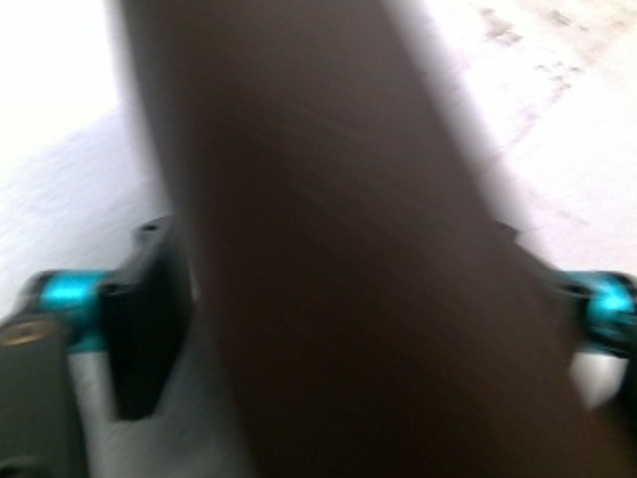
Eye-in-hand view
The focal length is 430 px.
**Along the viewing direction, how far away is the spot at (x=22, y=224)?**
Roughly 10.6 centimeters

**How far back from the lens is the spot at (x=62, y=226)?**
Roughly 10.8 centimeters

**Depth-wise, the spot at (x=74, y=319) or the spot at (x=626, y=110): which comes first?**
The spot at (x=74, y=319)

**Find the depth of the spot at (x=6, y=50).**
Roughly 13.1 centimeters

